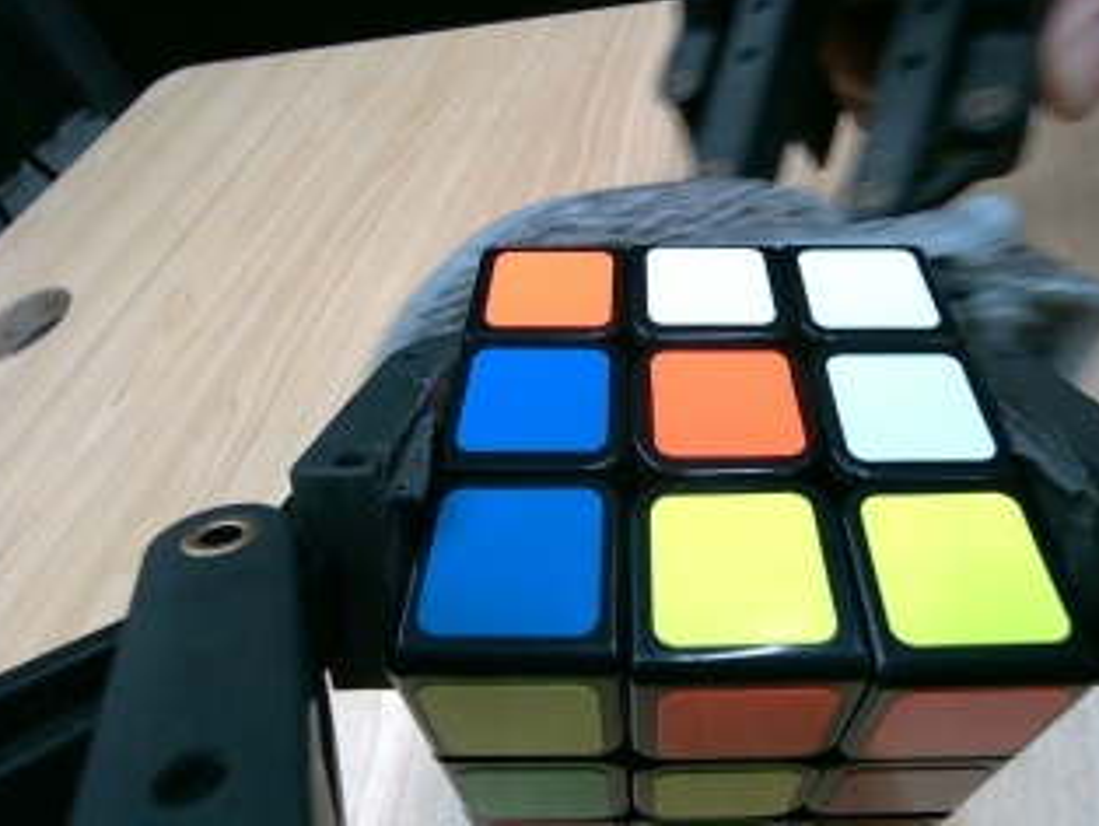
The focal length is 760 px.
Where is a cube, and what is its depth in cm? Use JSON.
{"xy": [729, 460], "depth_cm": 7.8}
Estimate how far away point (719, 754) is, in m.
0.075
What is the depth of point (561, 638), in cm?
6.6
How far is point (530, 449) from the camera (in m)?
0.078
